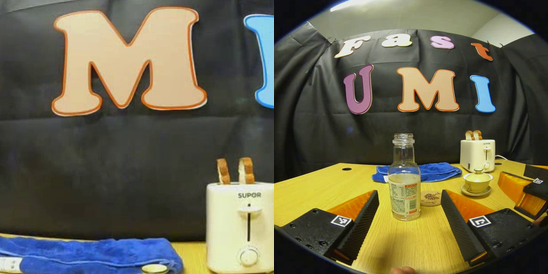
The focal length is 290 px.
### I want to know how far pixel x=198, y=65 is from the camera. Tell me briefly.
Pixel x=198, y=65 has a depth from the camera of 65.0 cm.

### How far from the camera would you say the white toaster @ x=245, y=228 is? Use a full sentence.
The white toaster @ x=245, y=228 lies at roughly 38.8 cm from the camera.

### Which of pixel x=246, y=200 and pixel x=86, y=148 is the camera farther from? Use a full sentence.
Given pixel x=246, y=200 and pixel x=86, y=148, the farther one from the lens is pixel x=86, y=148.

### What's the distance from my viewpoint to pixel x=153, y=226? Tell me briefly.
The camera depth at pixel x=153, y=226 is 65.0 cm.

### Compute the norm of the vector from the white toaster @ x=245, y=228 to pixel x=246, y=200. Use a full sentence.
distance from the white toaster @ x=245, y=228 to pixel x=246, y=200 is roughly 4.9 cm

### Depth reading at pixel x=243, y=2? Tell me briefly.
Measured from the camera, pixel x=243, y=2 is 66.7 cm away.

### Estimate the distance between the camera and pixel x=52, y=74. Tell me briefly.
The distance between the lens and pixel x=52, y=74 is 67.9 cm.

